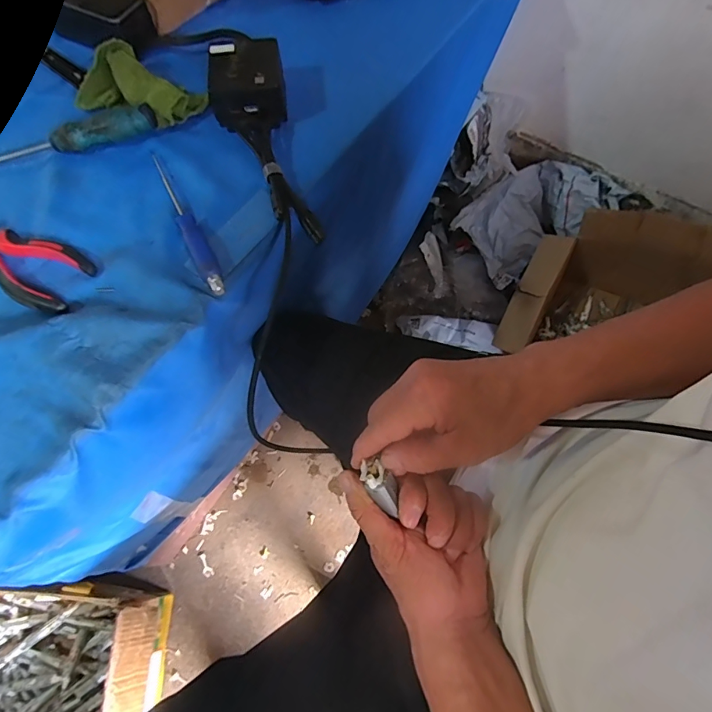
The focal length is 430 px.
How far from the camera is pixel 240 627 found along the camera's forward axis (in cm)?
84.0

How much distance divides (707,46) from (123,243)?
2.839 ft

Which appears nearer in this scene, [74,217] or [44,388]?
[44,388]

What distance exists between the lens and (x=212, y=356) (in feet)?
1.523

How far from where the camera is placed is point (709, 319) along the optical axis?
29.1cm

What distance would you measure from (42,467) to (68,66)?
46.4 centimetres

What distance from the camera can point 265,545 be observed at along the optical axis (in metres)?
0.901

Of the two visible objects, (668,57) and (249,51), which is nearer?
(249,51)

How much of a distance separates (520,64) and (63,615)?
133.1 centimetres

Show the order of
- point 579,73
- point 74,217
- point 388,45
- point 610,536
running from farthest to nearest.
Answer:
point 579,73
point 388,45
point 74,217
point 610,536

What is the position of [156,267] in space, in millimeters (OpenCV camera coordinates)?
(-183, -81, 397)

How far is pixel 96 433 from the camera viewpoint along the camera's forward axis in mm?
352

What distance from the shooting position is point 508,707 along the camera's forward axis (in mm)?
267

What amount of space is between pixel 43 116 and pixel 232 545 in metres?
0.788

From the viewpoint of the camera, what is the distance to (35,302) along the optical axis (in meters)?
0.381

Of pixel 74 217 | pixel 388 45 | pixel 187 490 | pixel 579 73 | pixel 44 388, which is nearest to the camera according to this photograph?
pixel 44 388

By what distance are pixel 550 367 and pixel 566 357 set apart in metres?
0.015

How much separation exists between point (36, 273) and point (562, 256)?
83.7cm

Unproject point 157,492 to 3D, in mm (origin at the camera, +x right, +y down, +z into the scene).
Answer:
(-270, 187, 592)

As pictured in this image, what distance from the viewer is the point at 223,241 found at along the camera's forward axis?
0.416 metres

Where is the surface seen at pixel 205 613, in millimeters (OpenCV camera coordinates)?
(-294, 504, 849)

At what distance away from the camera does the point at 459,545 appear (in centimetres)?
29.7

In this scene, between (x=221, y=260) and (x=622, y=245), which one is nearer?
(x=221, y=260)
